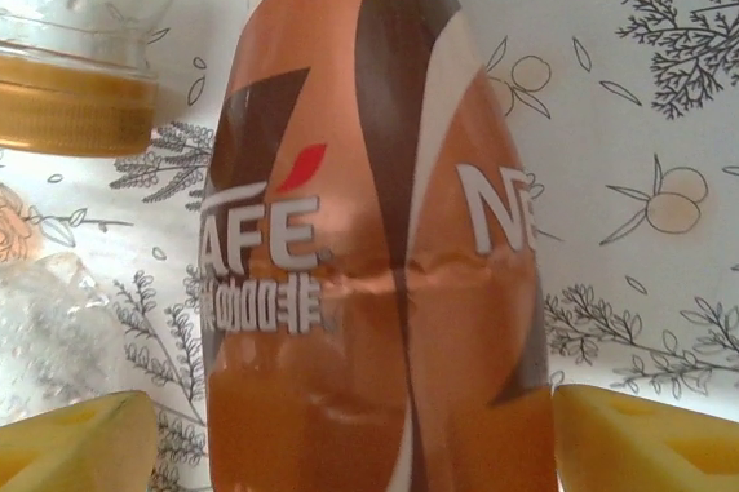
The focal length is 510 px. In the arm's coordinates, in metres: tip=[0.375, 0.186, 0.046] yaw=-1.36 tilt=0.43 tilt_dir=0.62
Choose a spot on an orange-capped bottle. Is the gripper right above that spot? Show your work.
Orange-capped bottle: pixel (372, 305)
Spot straight below the gripper: (352, 412)
Error right in the image ~ 0.007 m
Error up in the image ~ 0.026 m
Image right, in the arm's axes = (cos(yaw), sin(yaw)) = (cos(-1.36), sin(-1.36)) = (0.209, -0.978)
Image up, in the arm's axes = (-sin(yaw), cos(yaw)) = (0.978, 0.209)
Move = error right * image right + error up * image up = 0.007 * (0.209, -0.978) + 0.026 * (0.978, 0.209) = (0.027, -0.001) m
New position = tip + move = (0.375, 0.186) + (0.027, -0.001) = (0.402, 0.185) m
Distance to move = sqrt(0.027**2 + (-0.001)**2) = 0.027 m
Lined up (within 0.02 m)? 0.027 >= 0.02, so no
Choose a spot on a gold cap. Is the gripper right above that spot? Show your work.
Gold cap: pixel (8, 101)
Spot straight below the gripper: (352, 412)
Error right in the image ~ -0.061 m
Error up in the image ~ 0.059 m
Image right, in the arm's axes = (cos(yaw), sin(yaw)) = (cos(-1.36), sin(-1.36)) = (0.209, -0.978)
Image up, in the arm's axes = (-sin(yaw), cos(yaw)) = (0.978, 0.209)
Move = error right * image right + error up * image up = -0.061 * (0.209, -0.978) + 0.059 * (0.978, 0.209) = (0.045, 0.072) m
New position = tip + move = (0.375, 0.186) + (0.045, 0.072) = (0.420, 0.258) m
Distance to move = sqrt(0.045**2 + 0.072**2) = 0.085 m
Lined up (within 0.02 m)? 0.085 >= 0.02, so no
